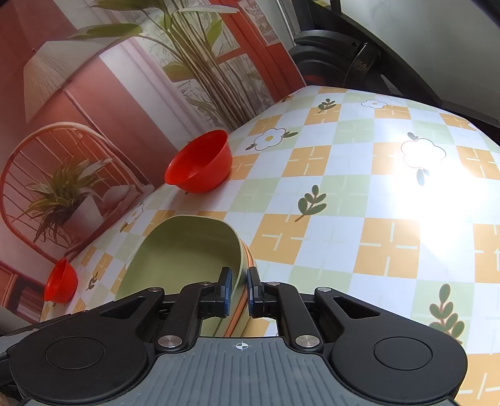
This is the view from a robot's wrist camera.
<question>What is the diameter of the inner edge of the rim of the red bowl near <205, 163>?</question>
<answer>4.2 inches</answer>
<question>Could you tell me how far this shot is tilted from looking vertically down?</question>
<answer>50°</answer>
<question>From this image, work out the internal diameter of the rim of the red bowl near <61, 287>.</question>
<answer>4.1 inches</answer>
